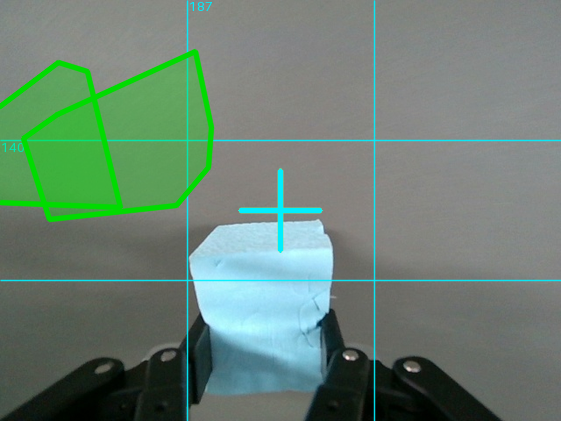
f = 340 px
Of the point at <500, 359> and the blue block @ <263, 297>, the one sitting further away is the point at <500, 359>.
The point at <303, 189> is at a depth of 8.3 inches.
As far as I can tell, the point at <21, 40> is 7.7 inches from the camera.
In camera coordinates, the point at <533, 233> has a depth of 8.6 inches.
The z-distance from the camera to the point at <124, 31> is 7.7 inches.
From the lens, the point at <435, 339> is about 8.9 inches away.
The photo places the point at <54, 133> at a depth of 8.0 inches.
